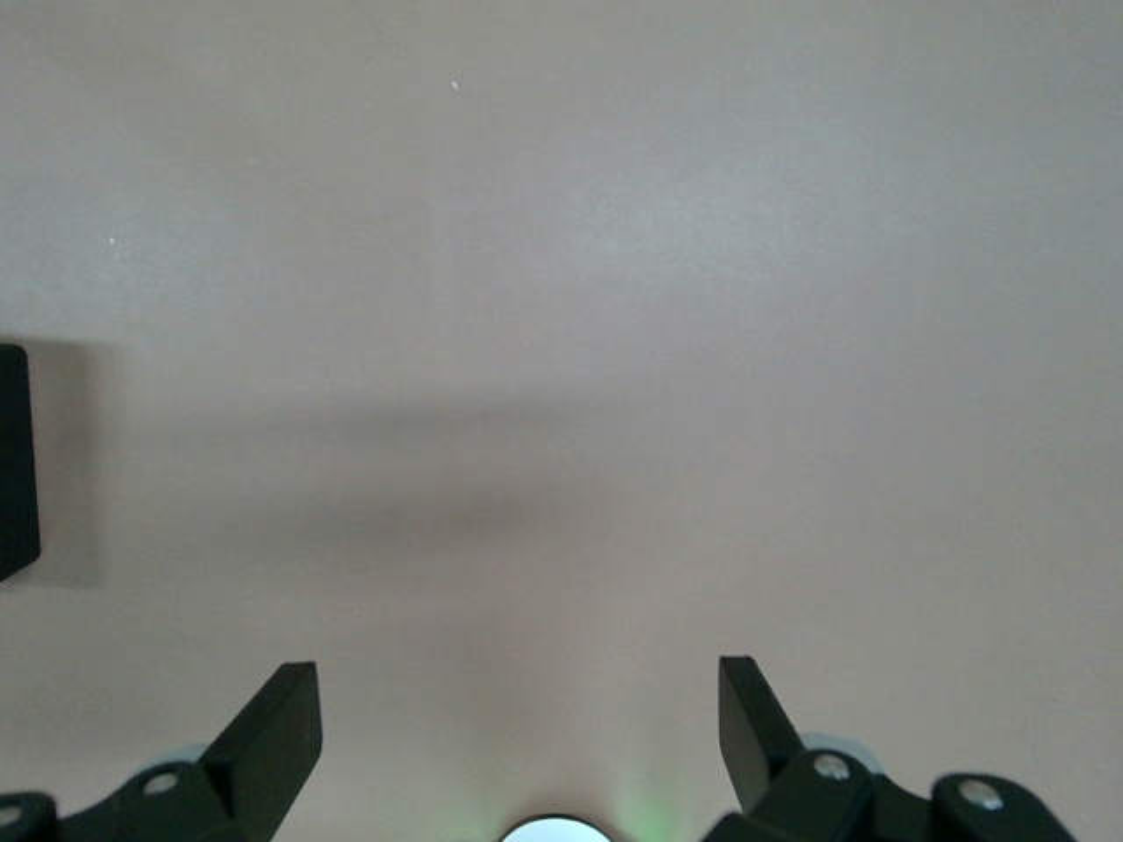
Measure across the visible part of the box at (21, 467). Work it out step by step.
Actual span: about 21.5 cm
Opposite edges: (21, 348), (21, 570)
Apparent span = 570 - 348 = 222 px
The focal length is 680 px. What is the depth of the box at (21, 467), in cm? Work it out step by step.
Distance = focal length * actual span / apparent span = 680 * 21.5 / 222 = 65.9 cm
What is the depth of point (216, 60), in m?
0.60
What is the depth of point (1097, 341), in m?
0.61
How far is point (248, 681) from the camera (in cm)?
70.5
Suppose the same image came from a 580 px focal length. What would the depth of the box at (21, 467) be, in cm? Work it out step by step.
Distance = focal length * actual span / apparent span = 580 * 21.5 / 222 = 56.2 cm
